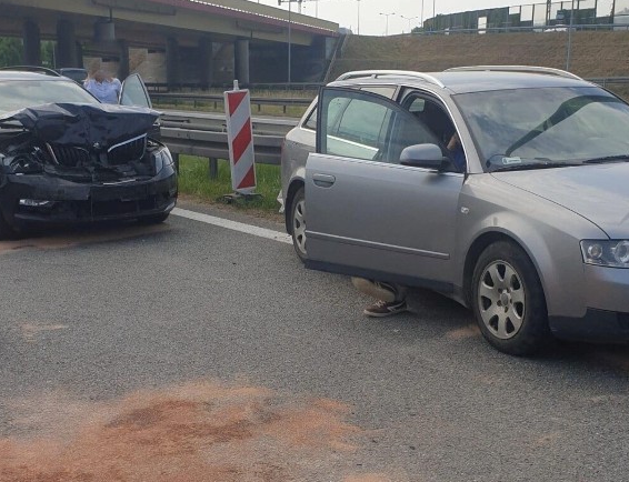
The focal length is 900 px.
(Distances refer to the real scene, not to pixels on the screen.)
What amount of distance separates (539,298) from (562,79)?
7.70 ft

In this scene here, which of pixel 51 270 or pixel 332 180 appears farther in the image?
pixel 51 270

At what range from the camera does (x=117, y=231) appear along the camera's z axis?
368 inches

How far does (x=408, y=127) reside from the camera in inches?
243

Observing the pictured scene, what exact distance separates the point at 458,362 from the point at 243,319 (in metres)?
1.58

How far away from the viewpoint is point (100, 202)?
852 cm

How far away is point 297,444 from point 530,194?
2.05 meters

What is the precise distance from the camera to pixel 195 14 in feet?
199

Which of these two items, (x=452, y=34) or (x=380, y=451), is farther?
(x=452, y=34)

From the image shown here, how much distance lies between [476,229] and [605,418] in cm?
144

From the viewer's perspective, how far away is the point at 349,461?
3.89 metres

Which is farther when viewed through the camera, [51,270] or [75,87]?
[75,87]

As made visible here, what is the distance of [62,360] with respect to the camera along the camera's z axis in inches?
206

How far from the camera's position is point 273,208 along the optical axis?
10484mm

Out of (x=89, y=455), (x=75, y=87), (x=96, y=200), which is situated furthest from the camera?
(x=75, y=87)

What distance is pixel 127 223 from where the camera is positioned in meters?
9.66

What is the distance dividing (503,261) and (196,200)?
6.76 meters

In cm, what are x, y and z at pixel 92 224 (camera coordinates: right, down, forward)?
(-228, -17, 922)

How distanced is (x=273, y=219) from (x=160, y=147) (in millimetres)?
1479

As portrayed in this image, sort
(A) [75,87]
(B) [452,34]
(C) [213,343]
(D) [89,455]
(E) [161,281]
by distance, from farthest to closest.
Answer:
(B) [452,34] > (A) [75,87] > (E) [161,281] > (C) [213,343] > (D) [89,455]

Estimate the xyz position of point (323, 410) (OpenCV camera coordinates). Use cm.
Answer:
(5, 83, 446)

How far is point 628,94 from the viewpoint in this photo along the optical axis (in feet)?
145

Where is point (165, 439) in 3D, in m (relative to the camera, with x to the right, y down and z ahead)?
(-0.68, 0.90, 4.13)
